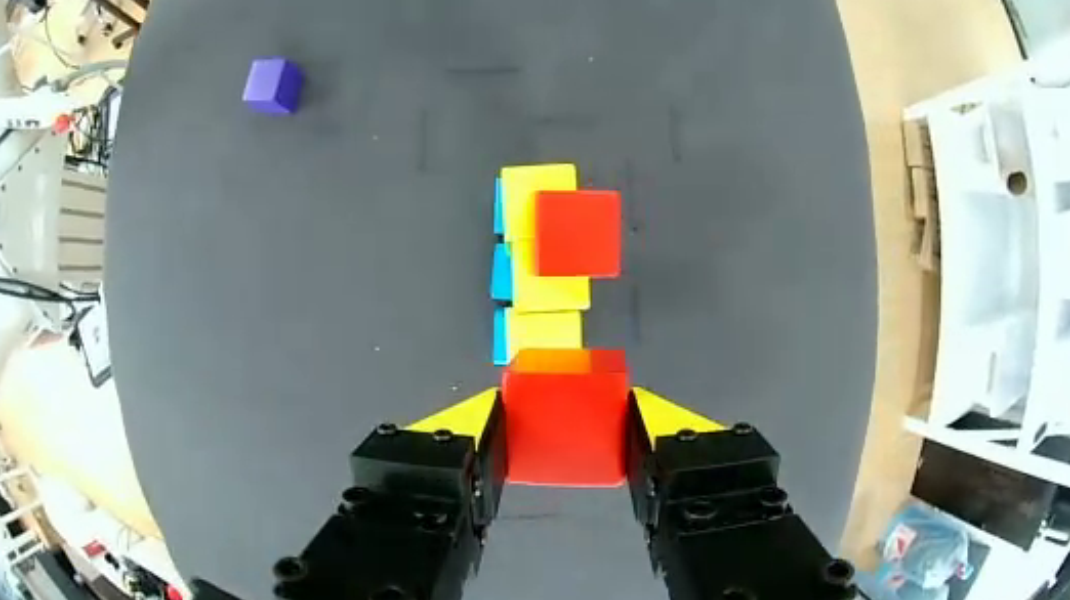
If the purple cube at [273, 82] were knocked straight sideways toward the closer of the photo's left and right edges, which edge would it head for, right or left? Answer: left
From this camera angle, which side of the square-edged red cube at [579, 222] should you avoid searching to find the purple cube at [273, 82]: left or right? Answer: right
